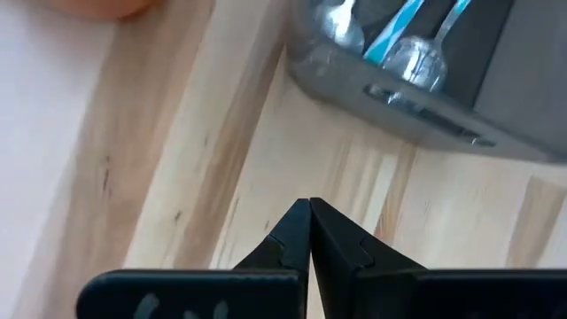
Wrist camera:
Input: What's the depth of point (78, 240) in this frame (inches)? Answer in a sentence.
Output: Looking through the camera, point (78, 240) is about 6.0 inches away.
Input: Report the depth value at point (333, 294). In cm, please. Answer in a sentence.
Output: Relative to the camera, point (333, 294) sits at a depth of 7.5 centimetres.
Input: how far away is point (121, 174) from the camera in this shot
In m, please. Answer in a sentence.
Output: The distance from the camera to point (121, 174) is 0.154 metres.
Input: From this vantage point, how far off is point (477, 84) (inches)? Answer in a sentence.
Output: Point (477, 84) sits 7.0 inches from the camera.
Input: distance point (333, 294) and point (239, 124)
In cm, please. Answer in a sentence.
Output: Between point (333, 294) and point (239, 124), the distance is 11.1 centimetres.
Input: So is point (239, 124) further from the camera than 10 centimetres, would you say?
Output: Yes.
